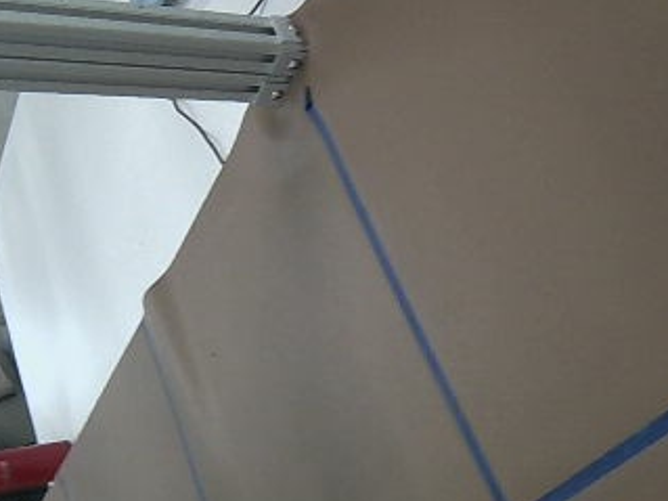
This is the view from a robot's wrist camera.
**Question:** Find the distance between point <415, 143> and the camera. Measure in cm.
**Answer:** 63.8 cm

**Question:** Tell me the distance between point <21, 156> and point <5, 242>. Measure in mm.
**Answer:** 206 mm

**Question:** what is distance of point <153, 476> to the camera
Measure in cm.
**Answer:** 104.1 cm

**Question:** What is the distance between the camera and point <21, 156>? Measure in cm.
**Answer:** 170.4 cm

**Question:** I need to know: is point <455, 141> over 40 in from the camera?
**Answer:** No

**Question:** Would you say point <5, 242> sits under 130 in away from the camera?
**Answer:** Yes

